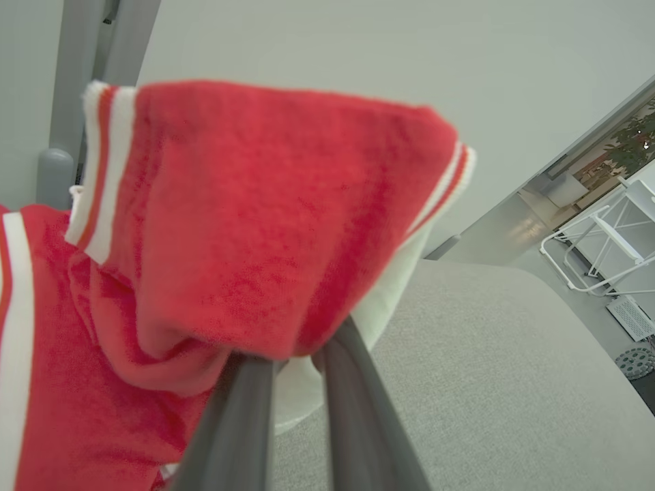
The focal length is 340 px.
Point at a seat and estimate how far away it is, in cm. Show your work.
Pixel: (638, 196)
Opposite edges: (593, 210), (639, 267)
Size in the image = sqrt((639 - 593)^2 + (267 - 210)^2) = 73 px
Actual size: about 40.7 cm
Distance from the camera = focal length * actual size / size in the image = 340 * 40.7 / 73 = 189.6 cm
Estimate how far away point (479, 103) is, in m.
0.543
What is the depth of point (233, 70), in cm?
39.5
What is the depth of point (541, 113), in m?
0.605
